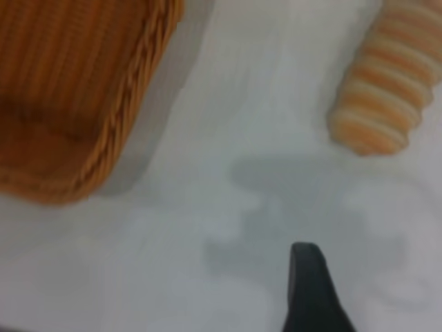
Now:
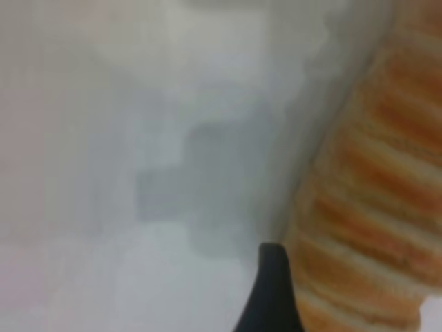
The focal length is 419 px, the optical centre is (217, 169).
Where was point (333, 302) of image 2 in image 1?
[361, 119]
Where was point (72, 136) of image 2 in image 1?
[237, 51]
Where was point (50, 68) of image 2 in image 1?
[234, 19]
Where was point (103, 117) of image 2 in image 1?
[252, 43]
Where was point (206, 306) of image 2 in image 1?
[290, 156]
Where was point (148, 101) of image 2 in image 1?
[273, 38]
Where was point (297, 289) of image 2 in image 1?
[343, 115]
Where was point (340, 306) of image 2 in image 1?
[365, 121]
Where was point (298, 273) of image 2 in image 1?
[344, 108]
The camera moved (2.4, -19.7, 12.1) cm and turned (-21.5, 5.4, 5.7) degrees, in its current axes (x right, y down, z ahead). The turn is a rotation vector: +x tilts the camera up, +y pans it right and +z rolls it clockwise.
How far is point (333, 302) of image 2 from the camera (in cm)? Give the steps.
Match in image 1: (361, 119)
Lens distortion: small
Without the rotation = (361, 119) rotated by (21.5, -5.4, -5.7) degrees = (319, -67)
Shift in y = -67 − 302 = -369 px
Pixels from centre = -67 − 169 = -236 px
Depth = (focal length × move down − pixels from centre × move ahead) / shift = (419 × (-19.7) − (-236) × 12.1) / (-369) = (-8254.3 − (-2855.6)) / (-369) = -5398.7 / (-369) = 14.6 cm
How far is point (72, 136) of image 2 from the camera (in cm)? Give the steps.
Match in image 1: (237, 51)
Lens distortion: small
Without the rotation = (237, 51) rotated by (21.5, -5.4, -5.7) degrees = (174, -149)
Shift in y = -149 − 136 = -285 px
Pixels from centre = -149 − 169 = -318 px
Depth = (focal length × move down − pixels from centre × move ahead) / shift = (419 × (-19.7) − (-318) × 12.1) / (-285) = (-8254.3 − (-3847.8)) / (-285) = -4406.5 / (-285) = 15.5 cm
